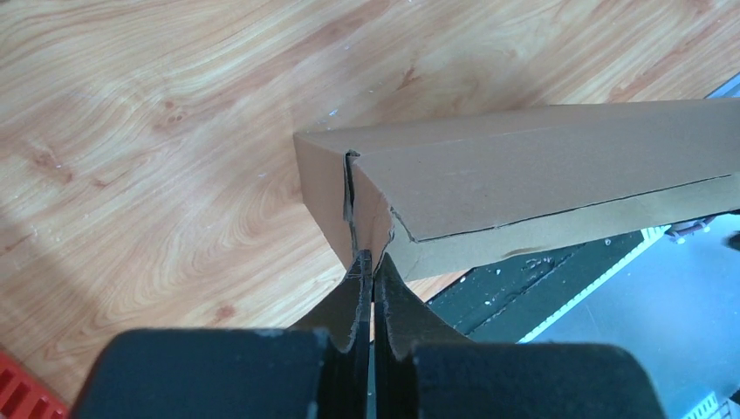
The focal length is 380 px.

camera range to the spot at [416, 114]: 34 centimeters.
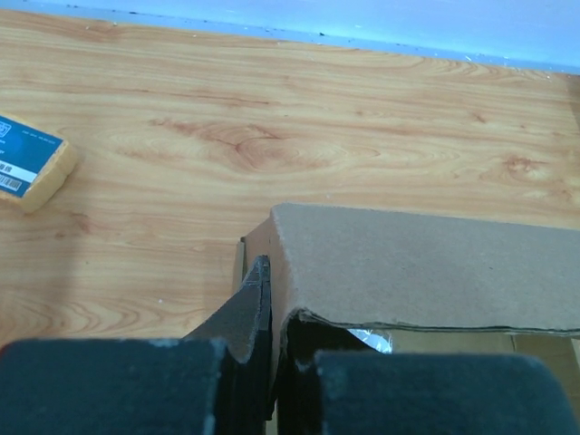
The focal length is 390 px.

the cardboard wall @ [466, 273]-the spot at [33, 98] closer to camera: The cardboard wall @ [466, 273].
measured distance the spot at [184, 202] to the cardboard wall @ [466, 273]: 28 centimeters.
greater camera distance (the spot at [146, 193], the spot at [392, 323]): The spot at [146, 193].
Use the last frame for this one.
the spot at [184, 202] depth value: 36 centimeters.
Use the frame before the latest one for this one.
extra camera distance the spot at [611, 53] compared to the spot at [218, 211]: 9 centimeters.
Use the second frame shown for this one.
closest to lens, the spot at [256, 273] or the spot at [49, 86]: The spot at [256, 273].
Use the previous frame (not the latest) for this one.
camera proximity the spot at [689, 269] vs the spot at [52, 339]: The spot at [52, 339].
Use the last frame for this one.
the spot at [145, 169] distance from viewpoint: 36 centimeters.
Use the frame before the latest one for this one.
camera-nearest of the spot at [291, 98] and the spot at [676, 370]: The spot at [291, 98].
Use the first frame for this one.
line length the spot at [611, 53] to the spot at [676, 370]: 49 centimeters.
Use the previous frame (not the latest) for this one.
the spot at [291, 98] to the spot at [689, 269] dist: 57 centimeters.
